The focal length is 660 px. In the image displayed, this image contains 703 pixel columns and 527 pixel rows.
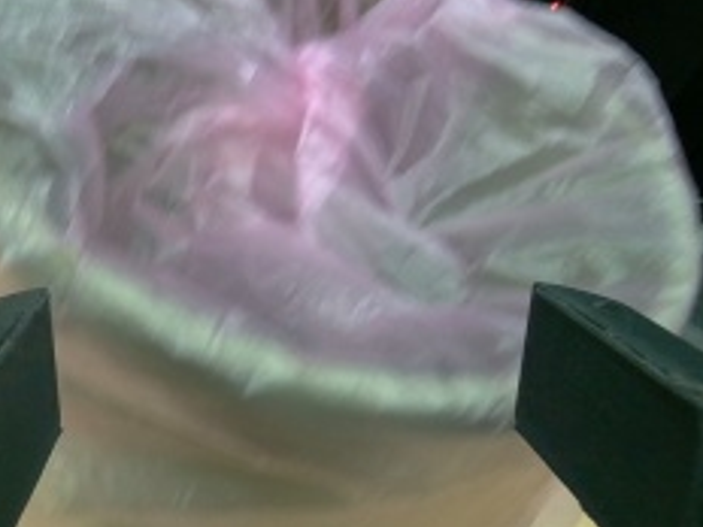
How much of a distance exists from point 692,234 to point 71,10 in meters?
0.180

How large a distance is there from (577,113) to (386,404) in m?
0.145

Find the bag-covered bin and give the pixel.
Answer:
[307,234]

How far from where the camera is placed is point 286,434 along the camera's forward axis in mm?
125

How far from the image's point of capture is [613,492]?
0.083m

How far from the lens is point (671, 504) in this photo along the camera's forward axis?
0.074 meters

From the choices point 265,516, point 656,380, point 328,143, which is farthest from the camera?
point 328,143

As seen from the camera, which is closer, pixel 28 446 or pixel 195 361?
pixel 28 446

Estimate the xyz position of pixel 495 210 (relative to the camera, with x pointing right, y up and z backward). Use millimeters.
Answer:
(43, 16, -214)

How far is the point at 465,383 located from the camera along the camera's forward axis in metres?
0.128

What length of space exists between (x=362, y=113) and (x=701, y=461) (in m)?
0.166

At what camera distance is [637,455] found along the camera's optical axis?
0.079m

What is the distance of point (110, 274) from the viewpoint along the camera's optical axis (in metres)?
0.123

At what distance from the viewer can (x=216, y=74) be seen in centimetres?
19.4

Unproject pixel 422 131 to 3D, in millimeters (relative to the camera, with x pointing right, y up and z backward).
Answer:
(22, 43, -225)

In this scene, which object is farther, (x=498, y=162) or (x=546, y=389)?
(x=498, y=162)

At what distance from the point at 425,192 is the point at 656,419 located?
0.497 feet

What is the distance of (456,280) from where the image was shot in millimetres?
198
